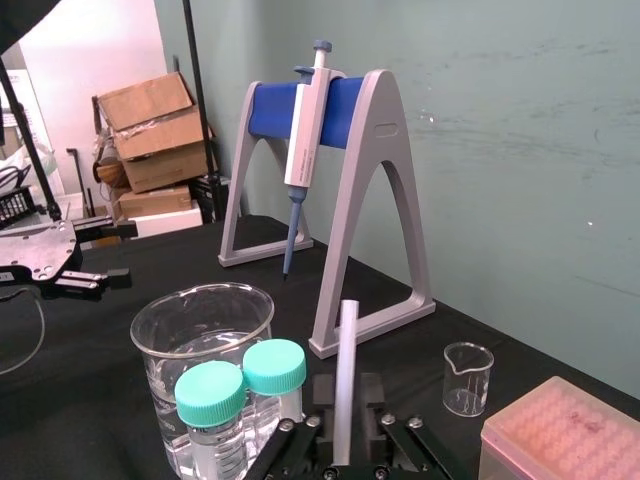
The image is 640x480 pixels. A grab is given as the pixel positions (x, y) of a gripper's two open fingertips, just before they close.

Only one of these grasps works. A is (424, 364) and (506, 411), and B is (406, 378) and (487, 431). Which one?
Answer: A

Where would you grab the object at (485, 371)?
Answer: [[429, 375], [502, 391]]

